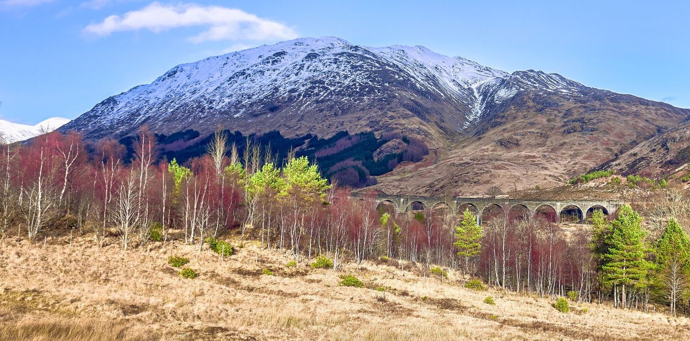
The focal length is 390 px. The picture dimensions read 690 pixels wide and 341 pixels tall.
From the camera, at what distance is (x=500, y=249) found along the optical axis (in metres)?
64.0

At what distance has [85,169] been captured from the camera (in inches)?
1802

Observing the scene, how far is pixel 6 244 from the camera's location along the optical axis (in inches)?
1208

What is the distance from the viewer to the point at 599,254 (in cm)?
5031

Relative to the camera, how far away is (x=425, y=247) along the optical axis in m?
76.7

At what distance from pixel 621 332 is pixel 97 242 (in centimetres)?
4232

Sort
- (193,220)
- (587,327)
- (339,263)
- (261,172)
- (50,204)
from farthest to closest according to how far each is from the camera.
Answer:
(261,172) > (339,263) > (193,220) > (50,204) > (587,327)

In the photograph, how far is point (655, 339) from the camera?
78.1 ft

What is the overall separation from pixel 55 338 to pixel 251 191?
41201 millimetres

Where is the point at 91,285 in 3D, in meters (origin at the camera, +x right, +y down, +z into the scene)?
(-15.20, 6.92, 23.69)

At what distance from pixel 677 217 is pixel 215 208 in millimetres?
82996

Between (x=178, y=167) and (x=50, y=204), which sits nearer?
(x=50, y=204)

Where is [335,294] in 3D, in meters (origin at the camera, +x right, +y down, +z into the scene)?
(-0.74, 9.98, 31.75)

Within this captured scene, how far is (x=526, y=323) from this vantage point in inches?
1043

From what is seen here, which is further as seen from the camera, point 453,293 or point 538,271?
point 538,271

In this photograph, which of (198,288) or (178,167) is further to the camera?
(178,167)

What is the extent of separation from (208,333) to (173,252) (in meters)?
24.9

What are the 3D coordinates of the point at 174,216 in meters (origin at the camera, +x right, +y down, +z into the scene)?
(-23.35, 6.33, 53.97)

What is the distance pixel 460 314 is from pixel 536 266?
125ft

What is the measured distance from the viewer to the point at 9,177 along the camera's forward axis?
36406 millimetres

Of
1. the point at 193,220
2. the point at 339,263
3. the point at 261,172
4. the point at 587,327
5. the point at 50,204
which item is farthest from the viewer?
the point at 261,172

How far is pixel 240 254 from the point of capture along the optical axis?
44.3m

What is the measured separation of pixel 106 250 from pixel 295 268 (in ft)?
58.6
